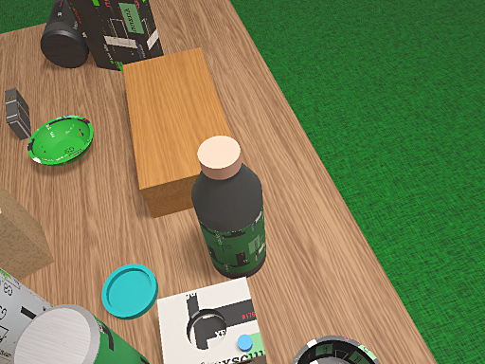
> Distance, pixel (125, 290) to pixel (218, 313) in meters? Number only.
0.113
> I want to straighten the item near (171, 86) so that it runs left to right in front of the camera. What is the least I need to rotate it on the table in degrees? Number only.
75
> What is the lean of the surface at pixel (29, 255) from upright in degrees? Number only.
0
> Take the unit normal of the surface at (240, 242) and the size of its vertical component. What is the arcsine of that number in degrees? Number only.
0
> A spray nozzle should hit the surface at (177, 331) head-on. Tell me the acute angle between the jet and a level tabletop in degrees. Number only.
90
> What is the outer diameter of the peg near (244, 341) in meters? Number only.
0.011
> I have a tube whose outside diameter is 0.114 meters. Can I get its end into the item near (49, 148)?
no
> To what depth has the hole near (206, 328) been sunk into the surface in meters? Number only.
0.018
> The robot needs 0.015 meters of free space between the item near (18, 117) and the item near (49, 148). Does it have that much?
yes
